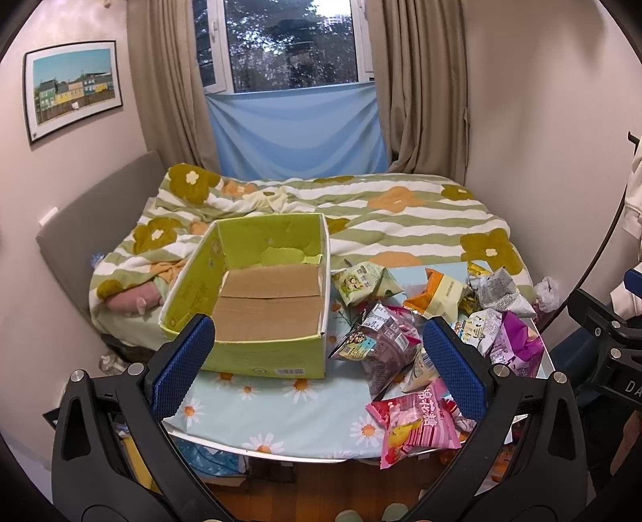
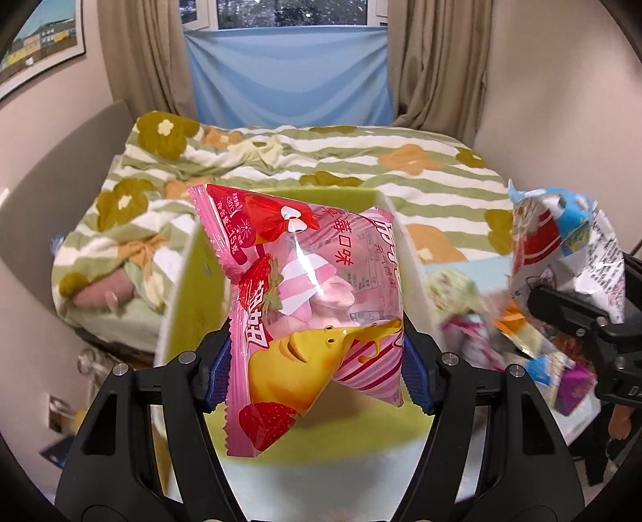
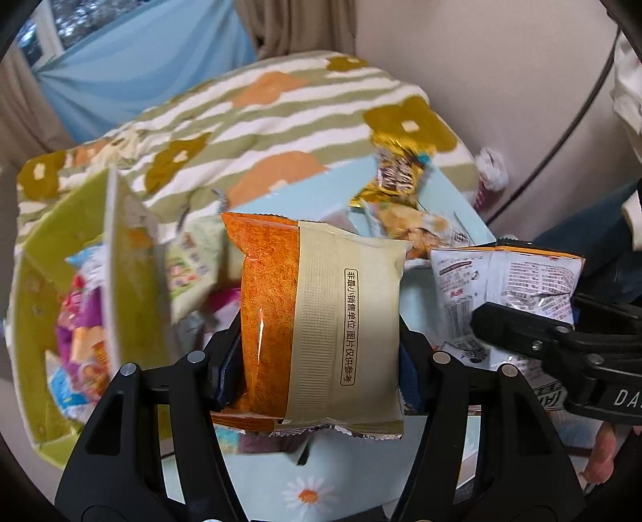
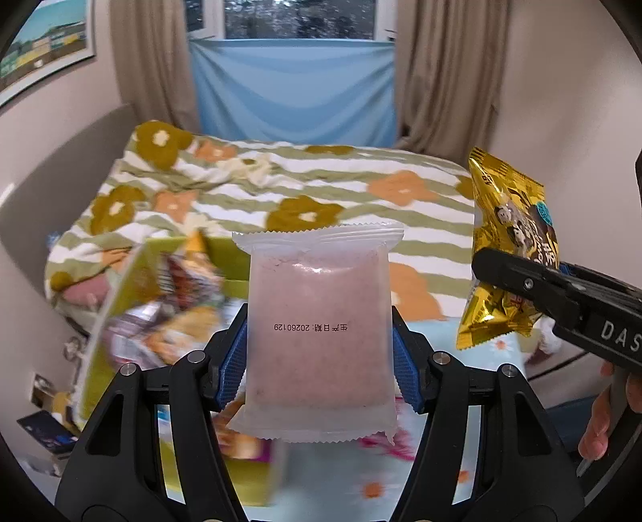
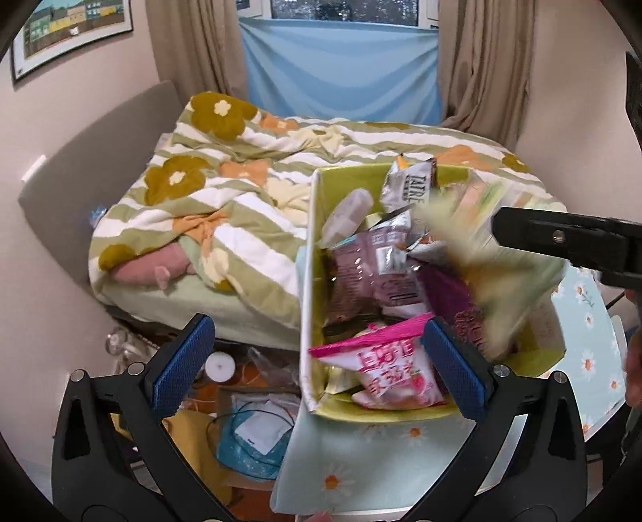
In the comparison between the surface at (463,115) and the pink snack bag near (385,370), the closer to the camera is the pink snack bag near (385,370).
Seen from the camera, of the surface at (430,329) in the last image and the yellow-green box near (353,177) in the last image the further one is the yellow-green box near (353,177) in the last image.
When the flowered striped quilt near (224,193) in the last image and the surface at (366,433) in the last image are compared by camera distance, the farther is the flowered striped quilt near (224,193) in the last image.
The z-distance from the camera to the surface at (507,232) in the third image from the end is 74.4 cm.
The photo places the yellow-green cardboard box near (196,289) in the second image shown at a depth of 26.0 cm.
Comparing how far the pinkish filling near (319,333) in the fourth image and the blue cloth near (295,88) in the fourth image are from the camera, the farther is the blue cloth.
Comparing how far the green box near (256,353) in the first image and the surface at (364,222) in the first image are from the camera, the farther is the surface at (364,222) in the first image.
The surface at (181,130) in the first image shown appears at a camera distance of 125.0 cm.
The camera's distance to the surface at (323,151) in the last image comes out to 94.8 cm.
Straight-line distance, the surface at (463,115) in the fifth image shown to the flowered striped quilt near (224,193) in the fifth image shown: 129.5 cm.
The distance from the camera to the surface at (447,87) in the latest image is 101.6 cm.
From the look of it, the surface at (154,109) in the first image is 114.4 cm from the camera.
